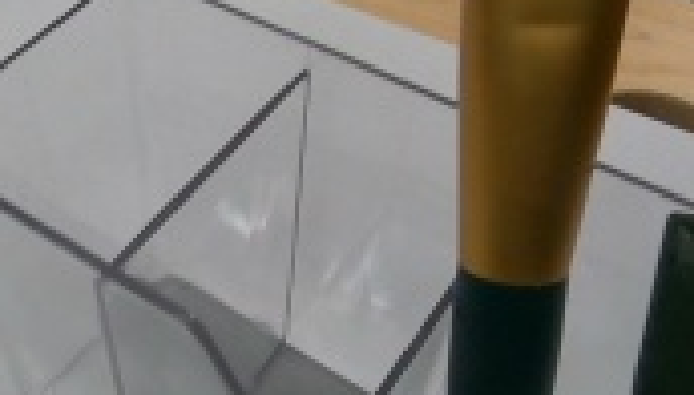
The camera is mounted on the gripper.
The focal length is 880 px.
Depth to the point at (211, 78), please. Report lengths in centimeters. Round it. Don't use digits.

Eighteen centimetres.

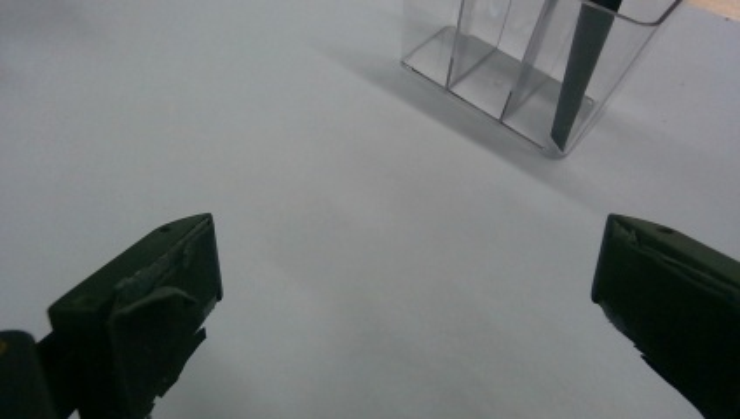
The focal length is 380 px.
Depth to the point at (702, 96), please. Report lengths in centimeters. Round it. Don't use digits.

Twenty-four centimetres.

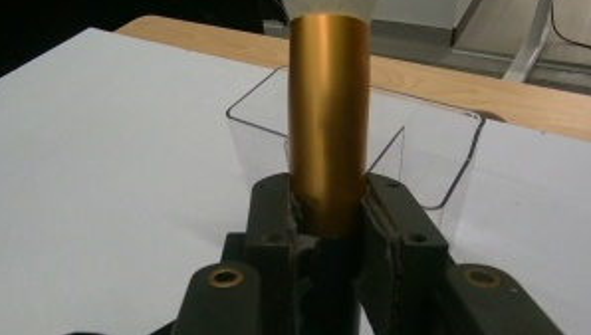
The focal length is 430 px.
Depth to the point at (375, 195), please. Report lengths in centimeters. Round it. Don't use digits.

Ten centimetres.

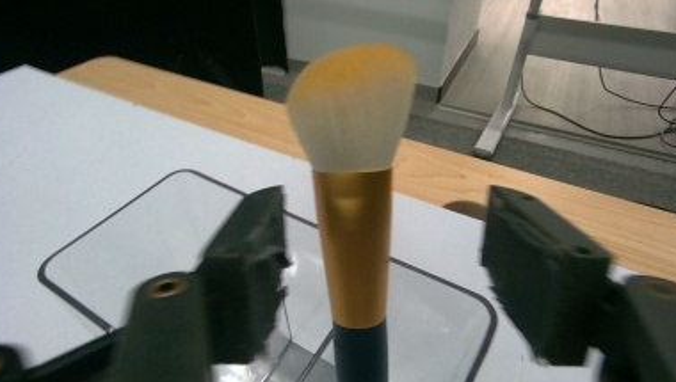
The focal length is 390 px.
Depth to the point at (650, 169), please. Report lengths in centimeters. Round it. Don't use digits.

One hundred forty centimetres.

